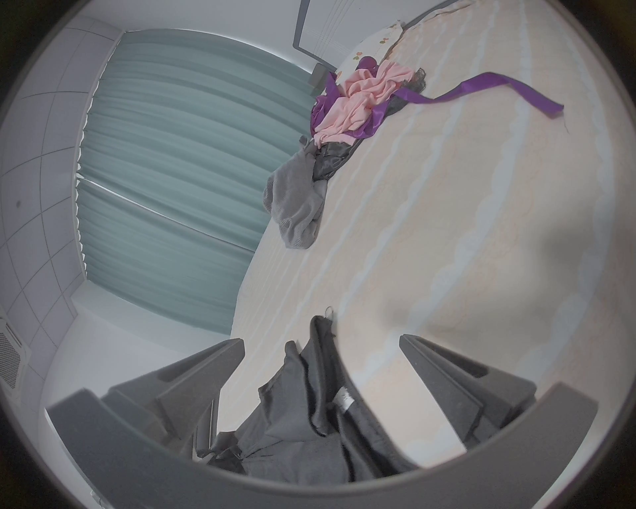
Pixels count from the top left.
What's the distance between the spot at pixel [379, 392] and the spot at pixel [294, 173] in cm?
Roughly 39.0cm.
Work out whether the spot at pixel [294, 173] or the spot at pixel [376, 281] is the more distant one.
The spot at pixel [294, 173] sits farther back.
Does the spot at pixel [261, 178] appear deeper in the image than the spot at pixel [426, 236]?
Yep
